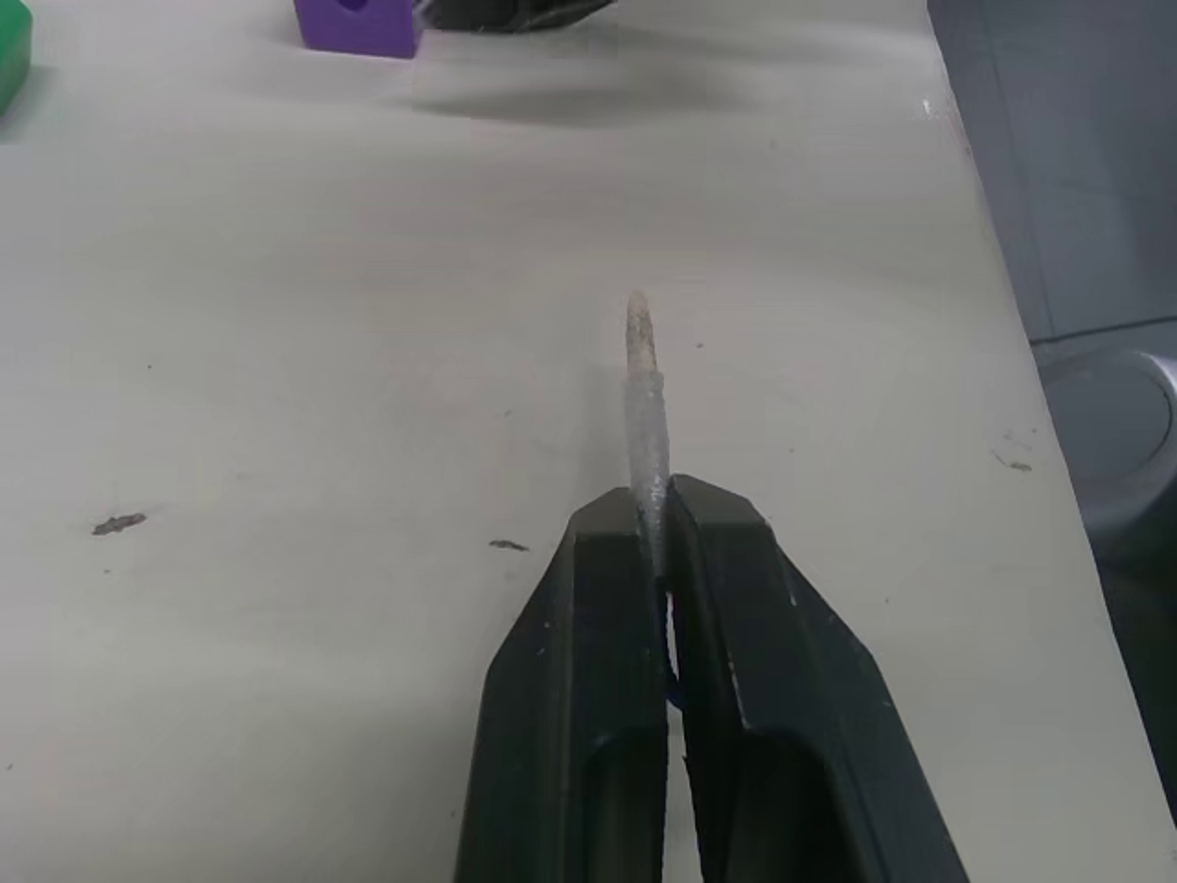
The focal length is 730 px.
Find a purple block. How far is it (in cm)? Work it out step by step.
Position in the image: (337, 26)
Edges: (302, 29), (420, 29)
Apparent size = 420 - 302 = 118 px
True size: about 3.0 cm
Depth = focal length * true size / apparent size = 730 * 3.0 / 118 = 18.6 cm
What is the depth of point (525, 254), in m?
0.154
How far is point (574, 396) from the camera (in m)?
0.135
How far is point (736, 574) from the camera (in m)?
0.071
